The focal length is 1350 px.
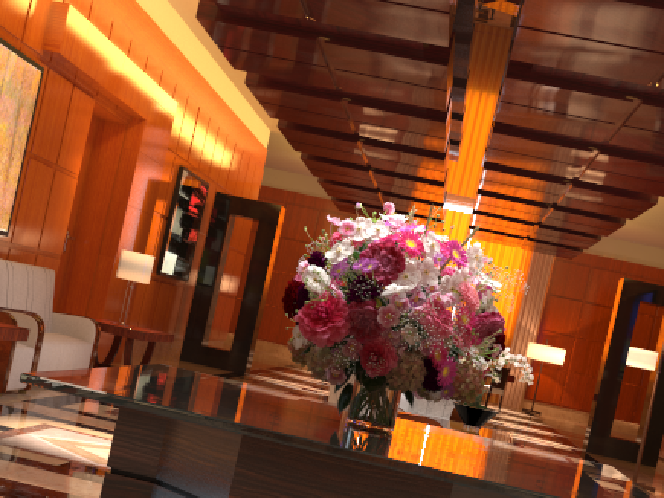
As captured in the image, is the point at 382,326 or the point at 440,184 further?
the point at 440,184

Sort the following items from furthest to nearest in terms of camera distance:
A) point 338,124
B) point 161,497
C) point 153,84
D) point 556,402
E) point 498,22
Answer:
point 556,402, point 338,124, point 153,84, point 498,22, point 161,497

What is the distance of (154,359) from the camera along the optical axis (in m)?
18.2

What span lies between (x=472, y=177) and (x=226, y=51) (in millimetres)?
12965

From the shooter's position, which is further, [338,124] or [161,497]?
[338,124]

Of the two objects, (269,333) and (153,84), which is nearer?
(153,84)

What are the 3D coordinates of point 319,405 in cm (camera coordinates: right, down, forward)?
(-4, 51, 438)

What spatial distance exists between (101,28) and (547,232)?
39.3 feet

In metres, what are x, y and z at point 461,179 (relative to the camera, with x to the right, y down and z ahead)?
(2.44, -1.30, 25.77)

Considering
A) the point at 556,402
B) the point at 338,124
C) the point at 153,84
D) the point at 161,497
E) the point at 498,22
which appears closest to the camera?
the point at 161,497

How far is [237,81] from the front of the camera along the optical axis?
65.9 ft

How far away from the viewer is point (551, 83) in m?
11.2

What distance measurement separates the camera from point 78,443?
25.7ft

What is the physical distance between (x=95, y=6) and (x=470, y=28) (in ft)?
12.2

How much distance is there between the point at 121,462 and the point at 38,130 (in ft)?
27.9

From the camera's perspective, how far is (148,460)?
3.66 metres

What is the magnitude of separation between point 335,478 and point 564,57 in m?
7.36

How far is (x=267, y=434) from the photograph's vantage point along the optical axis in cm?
309

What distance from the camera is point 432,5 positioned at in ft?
30.8

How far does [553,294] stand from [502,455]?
88.7ft

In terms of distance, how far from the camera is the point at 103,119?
48.6 ft

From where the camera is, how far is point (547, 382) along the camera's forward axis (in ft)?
100.0

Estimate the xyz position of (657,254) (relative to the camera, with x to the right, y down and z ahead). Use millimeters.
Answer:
(7236, 135, 30545)
